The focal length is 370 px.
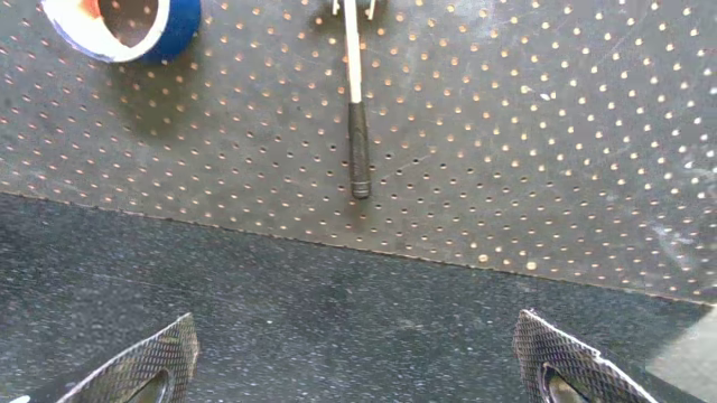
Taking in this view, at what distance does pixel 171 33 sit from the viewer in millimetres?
279

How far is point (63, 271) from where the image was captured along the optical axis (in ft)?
0.99

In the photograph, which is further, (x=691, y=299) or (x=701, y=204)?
(x=691, y=299)

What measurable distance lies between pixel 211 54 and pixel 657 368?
0.47m

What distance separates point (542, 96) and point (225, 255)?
0.32 metres

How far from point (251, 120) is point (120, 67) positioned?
124mm

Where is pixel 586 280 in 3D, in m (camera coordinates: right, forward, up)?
(0.248, 0.394, -0.081)

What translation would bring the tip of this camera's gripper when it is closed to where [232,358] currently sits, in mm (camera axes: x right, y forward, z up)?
(-88, 157, -78)

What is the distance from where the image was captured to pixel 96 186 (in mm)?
378

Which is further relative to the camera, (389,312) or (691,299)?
(691,299)

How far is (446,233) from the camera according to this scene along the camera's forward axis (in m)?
0.38

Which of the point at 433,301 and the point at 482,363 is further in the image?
the point at 433,301

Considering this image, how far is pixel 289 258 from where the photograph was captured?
14.25 inches

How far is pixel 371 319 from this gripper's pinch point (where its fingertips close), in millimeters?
220

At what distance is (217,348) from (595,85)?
373 mm

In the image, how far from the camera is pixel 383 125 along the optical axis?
1.103ft

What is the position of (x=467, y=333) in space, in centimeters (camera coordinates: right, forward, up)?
(9.5, 31.1, -10.9)

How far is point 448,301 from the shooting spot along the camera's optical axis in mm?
342

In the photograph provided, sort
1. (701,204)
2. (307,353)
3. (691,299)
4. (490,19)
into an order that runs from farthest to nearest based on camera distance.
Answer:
(691,299)
(701,204)
(490,19)
(307,353)

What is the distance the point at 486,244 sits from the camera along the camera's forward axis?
38.2cm

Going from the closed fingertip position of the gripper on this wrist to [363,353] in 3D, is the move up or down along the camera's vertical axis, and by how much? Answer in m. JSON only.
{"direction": "down", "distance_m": 0.082}

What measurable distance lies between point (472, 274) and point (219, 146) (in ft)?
0.94

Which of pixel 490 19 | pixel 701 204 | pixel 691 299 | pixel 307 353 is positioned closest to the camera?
pixel 307 353

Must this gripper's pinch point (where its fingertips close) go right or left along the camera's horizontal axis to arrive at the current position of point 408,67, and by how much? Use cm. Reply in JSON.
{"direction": "right", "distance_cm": 4.4}

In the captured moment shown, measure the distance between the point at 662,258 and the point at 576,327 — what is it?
13.7 centimetres

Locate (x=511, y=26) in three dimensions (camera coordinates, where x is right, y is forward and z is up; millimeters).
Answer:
(127, 299, 147)

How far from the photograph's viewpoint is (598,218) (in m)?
0.36
